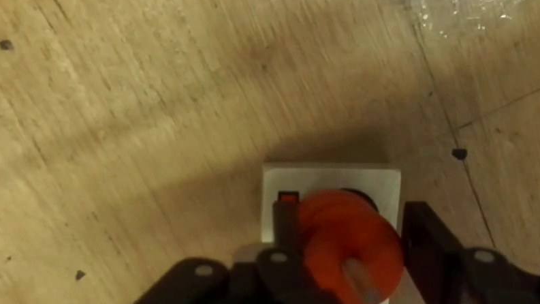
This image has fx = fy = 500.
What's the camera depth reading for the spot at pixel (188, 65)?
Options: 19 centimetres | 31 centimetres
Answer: 19 centimetres
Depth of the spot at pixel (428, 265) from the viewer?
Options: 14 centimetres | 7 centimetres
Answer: 14 centimetres
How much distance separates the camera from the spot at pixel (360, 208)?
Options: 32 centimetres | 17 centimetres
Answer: 17 centimetres
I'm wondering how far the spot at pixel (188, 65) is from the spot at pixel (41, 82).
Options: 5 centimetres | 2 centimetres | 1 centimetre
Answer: 5 centimetres
